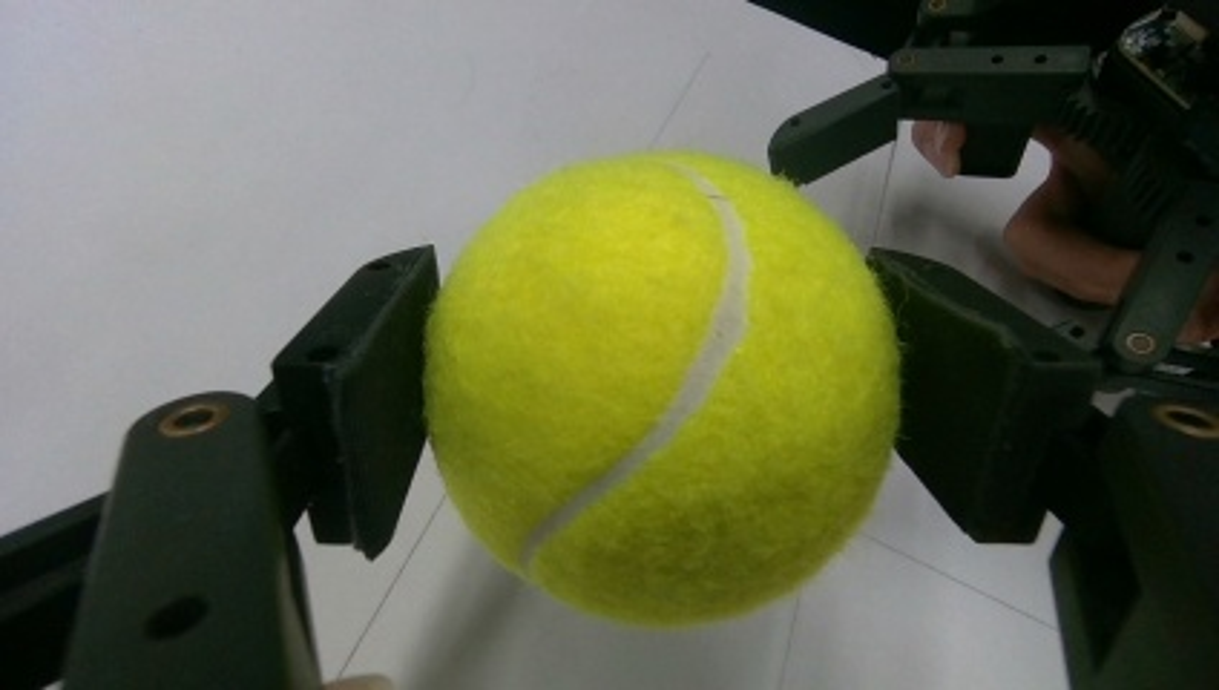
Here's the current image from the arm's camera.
Edge to edge, how wide is the yellow-green tennis ball?
about 6.4 cm
Tell me the distance between the camera and the yellow-green tennis ball.
about 7.1 cm
